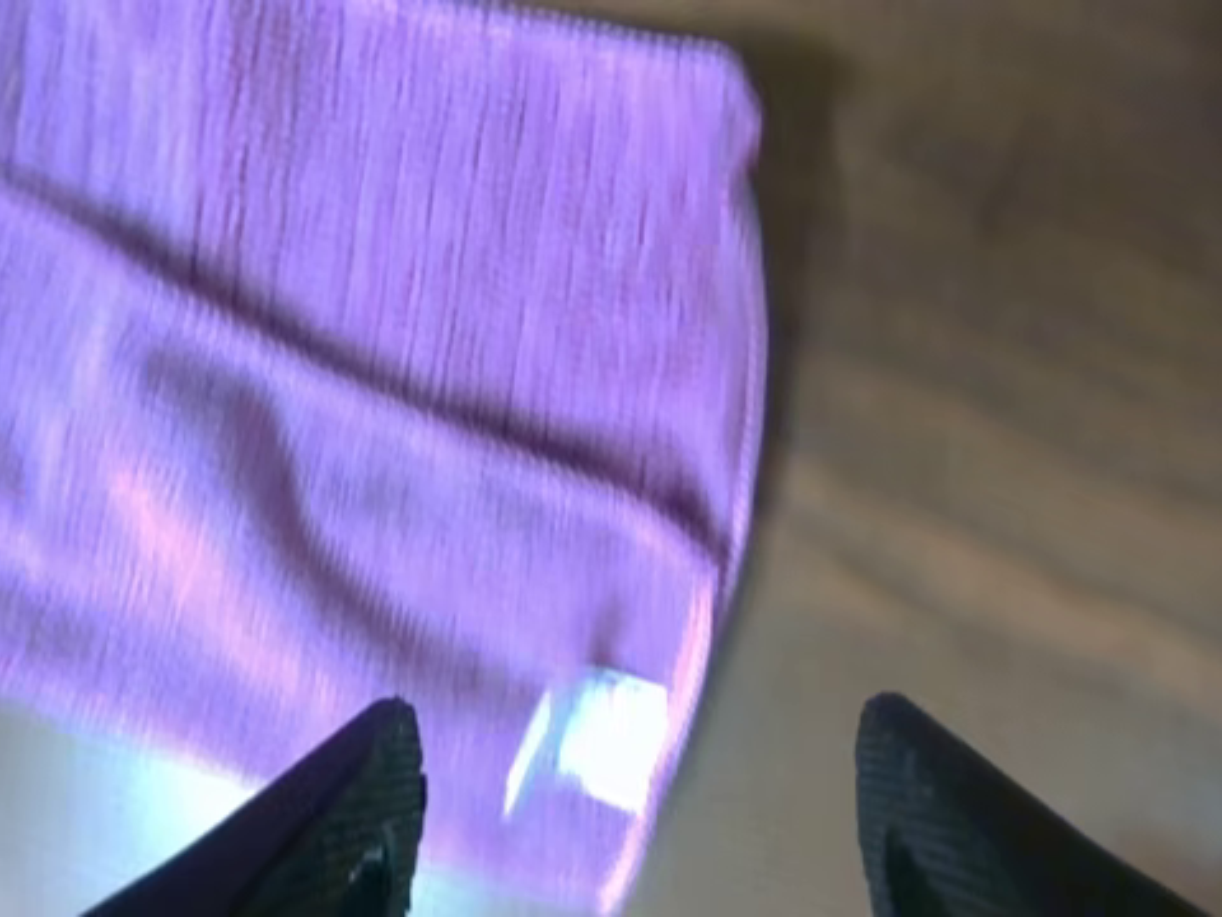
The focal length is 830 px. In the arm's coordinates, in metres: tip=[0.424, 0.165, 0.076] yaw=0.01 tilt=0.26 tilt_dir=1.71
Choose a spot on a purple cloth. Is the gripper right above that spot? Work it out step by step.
Purple cloth: pixel (294, 317)
Spot straight below the gripper: (643, 561)
Gap right in the picture ≈ -0.070 m
Gap up in the picture ≈ 0.049 m
Picture right, in the arm's axes = (cos(yaw), sin(yaw)) = (cos(0.01), sin(0.01)) = (1.000, 0.010)
Picture up, in the arm's axes = (-sin(yaw), cos(yaw)) = (-0.010, 1.000)
Move = gap right × picture right + gap up × picture up = -0.070 × (1.000, 0.010) + 0.049 × (-0.010, 1.000) = (-0.070, 0.048) m
New position = tip + move = (0.424, 0.165) + (-0.070, 0.048) = (0.354, 0.213) m
Distance to move = √((-0.070)² + 0.048²) = 0.085 m
Lined up (within 0.02 m)? 0.085 ≥ 0.02, so no
